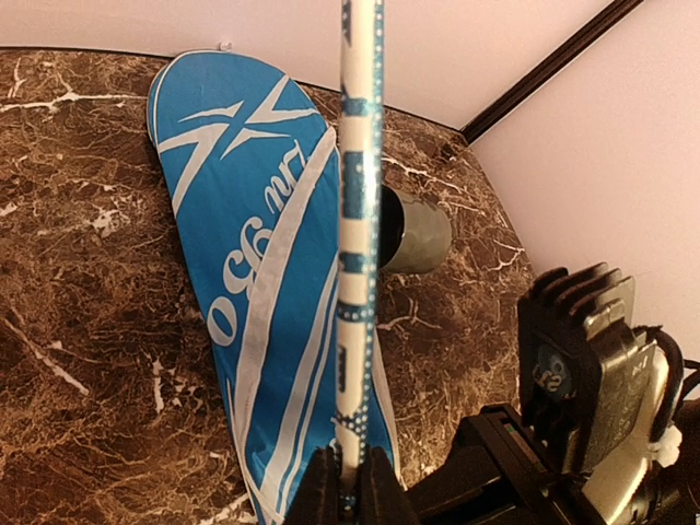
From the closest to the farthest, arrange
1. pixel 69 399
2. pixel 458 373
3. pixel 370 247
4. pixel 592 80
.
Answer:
pixel 370 247, pixel 69 399, pixel 458 373, pixel 592 80

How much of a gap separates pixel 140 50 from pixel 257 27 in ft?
0.529

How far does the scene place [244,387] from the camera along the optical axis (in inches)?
9.33

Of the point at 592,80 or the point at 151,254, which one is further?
the point at 592,80

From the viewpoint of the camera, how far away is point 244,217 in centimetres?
29.7

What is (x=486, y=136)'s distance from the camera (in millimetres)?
828

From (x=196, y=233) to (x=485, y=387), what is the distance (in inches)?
15.16

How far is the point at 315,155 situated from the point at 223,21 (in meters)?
0.235

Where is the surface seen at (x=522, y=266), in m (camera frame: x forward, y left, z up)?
(0.656, -0.344, -0.005)

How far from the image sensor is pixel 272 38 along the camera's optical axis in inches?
18.04

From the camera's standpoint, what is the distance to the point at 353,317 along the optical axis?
0.220 feet

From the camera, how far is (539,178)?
729mm

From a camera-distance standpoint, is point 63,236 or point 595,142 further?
point 595,142

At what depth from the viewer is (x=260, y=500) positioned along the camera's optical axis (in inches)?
8.71

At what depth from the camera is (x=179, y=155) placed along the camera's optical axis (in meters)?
0.307

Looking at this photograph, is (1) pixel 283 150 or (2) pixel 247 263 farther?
(1) pixel 283 150

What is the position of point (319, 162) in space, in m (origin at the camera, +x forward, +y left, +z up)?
(0.392, 0.022, 0.109)

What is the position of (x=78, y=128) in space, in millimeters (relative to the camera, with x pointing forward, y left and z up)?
(286, 255, 131)

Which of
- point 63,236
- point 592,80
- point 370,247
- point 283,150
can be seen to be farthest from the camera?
point 592,80

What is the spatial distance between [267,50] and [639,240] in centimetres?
73.4

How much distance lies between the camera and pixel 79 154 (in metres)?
0.278

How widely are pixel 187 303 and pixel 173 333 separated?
2.8cm

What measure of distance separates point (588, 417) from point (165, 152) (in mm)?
348
